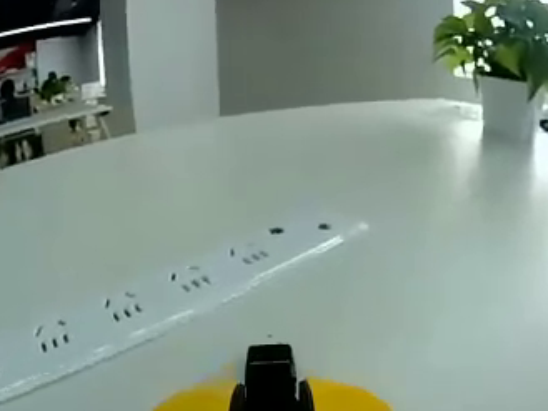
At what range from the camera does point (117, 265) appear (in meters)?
0.22

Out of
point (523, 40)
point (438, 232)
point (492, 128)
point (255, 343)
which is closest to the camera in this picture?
point (255, 343)

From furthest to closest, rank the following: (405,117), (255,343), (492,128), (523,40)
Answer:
1. (405,117)
2. (492,128)
3. (523,40)
4. (255,343)

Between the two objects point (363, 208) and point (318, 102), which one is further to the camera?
point (318, 102)

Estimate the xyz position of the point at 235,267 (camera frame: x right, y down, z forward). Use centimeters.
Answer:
(-2.3, 3.8, 21.4)

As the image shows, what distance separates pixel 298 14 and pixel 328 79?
24.13 inches

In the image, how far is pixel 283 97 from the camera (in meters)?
2.95

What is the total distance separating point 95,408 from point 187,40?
246.8 centimetres

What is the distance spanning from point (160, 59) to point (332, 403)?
2.40 metres

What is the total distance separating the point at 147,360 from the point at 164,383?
17 mm

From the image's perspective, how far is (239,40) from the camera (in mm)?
3103

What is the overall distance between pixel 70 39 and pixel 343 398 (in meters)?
6.15

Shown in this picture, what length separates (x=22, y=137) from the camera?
10.375ft

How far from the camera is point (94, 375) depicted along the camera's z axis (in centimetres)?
12.8

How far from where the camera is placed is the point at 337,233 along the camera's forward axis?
25.1 cm

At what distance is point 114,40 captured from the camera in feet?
6.83

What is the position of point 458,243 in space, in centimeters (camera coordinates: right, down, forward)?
(13.4, 2.6, 23.0)

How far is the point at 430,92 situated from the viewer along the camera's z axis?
2049mm

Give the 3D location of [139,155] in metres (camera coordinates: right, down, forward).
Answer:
(-0.204, -0.077, 0.507)

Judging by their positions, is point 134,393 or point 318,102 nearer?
point 134,393

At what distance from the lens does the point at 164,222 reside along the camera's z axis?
0.915 ft

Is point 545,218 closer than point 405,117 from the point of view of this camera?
Yes

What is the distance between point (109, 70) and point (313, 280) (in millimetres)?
2594
